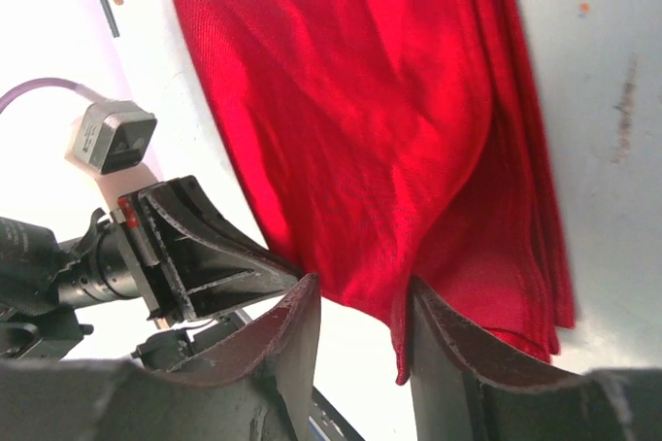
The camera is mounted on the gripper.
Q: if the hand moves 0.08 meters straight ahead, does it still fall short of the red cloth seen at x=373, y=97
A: no
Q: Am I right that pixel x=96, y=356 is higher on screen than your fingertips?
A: no
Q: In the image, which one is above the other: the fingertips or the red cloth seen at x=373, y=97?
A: the red cloth seen at x=373, y=97
